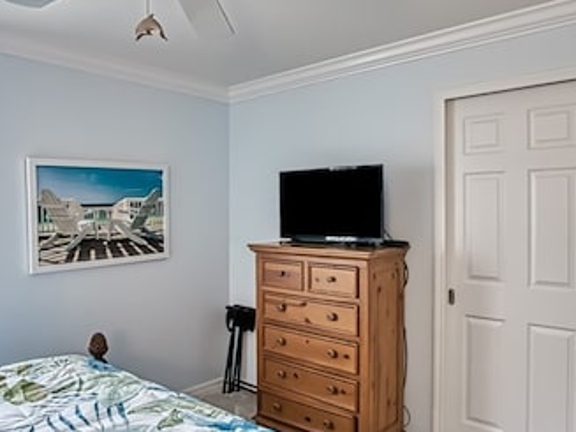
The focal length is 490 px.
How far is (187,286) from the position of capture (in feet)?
12.3

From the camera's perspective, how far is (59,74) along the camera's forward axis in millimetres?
3028

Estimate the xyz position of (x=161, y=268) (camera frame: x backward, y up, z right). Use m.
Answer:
(-3.58, -0.40, -0.95)

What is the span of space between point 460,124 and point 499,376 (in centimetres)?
146

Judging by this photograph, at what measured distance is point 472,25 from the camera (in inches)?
108

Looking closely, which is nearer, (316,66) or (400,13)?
(400,13)

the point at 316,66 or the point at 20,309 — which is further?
the point at 316,66

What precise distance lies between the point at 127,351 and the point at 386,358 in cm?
177

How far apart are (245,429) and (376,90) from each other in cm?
231

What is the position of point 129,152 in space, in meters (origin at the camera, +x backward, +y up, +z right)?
(-3.38, 0.44, -1.11)

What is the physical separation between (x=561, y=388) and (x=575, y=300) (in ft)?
1.55

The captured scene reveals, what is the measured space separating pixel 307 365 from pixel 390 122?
1.61 metres

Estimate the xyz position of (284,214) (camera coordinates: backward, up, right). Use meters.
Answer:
(-3.29, 0.01, -0.03)

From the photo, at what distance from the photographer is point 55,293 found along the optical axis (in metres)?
2.99

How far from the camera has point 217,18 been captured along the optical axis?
1.80m

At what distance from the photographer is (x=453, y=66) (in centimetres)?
291

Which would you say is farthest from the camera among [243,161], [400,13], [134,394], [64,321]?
[243,161]

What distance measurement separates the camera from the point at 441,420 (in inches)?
115

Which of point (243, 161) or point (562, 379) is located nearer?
point (562, 379)

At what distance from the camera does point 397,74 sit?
313cm

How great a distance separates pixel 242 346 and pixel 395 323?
58.6 inches

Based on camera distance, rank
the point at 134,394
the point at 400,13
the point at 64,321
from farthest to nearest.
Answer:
the point at 64,321 → the point at 400,13 → the point at 134,394

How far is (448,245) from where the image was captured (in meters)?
2.95
